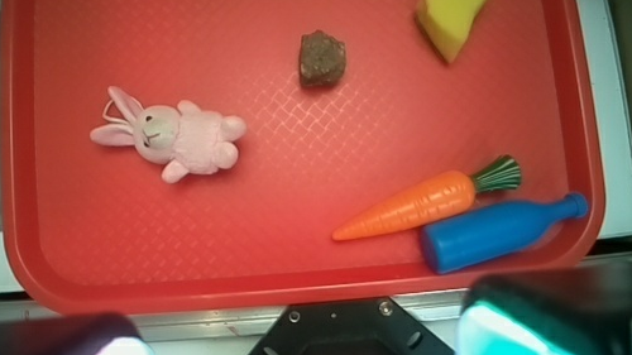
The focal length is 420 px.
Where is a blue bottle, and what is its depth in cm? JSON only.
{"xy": [497, 231], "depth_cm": 26.2}
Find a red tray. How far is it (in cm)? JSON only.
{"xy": [282, 287], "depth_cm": 27.3}
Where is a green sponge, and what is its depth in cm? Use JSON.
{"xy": [458, 6], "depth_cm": 28.4}
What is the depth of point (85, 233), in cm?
28.7
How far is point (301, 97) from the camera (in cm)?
29.5
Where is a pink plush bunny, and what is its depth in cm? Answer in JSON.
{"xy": [175, 133], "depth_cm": 27.3}
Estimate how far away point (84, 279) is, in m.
0.285
